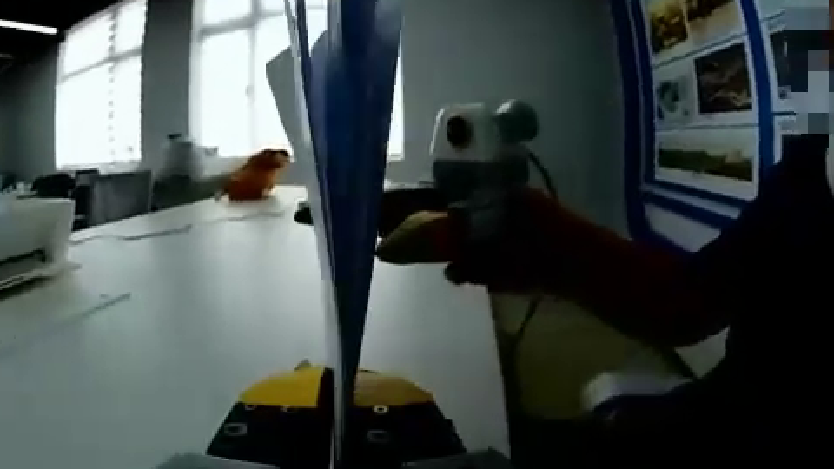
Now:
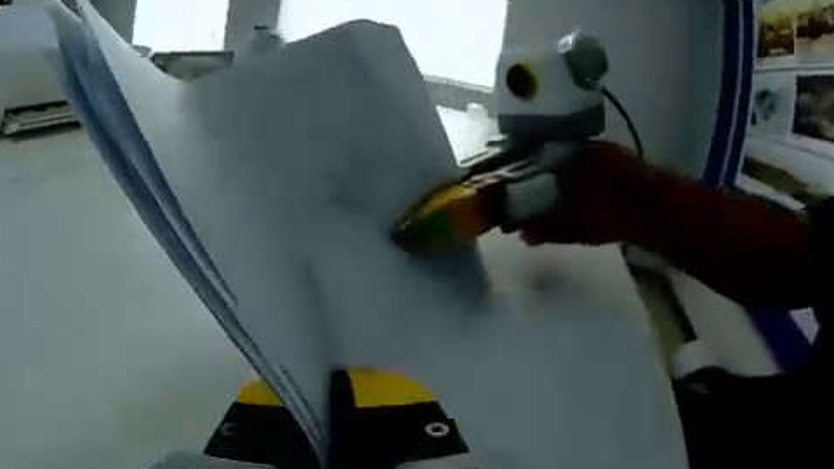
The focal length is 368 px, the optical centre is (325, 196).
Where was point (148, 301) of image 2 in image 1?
[132, 460]
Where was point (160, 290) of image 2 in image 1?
[138, 451]
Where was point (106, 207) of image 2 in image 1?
[79, 385]
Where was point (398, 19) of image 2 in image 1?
hidden
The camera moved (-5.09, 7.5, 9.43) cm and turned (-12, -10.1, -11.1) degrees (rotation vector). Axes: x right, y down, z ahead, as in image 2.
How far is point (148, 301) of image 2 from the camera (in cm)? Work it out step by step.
Match in image 1: (132, 460)
Lens distortion: too large to triangulate
Depth by eye ~ 17.2 cm
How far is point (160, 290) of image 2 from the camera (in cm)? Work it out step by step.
Match in image 1: (138, 451)
Lens distortion: too large to triangulate
Depth by eye ~ 18.2 cm
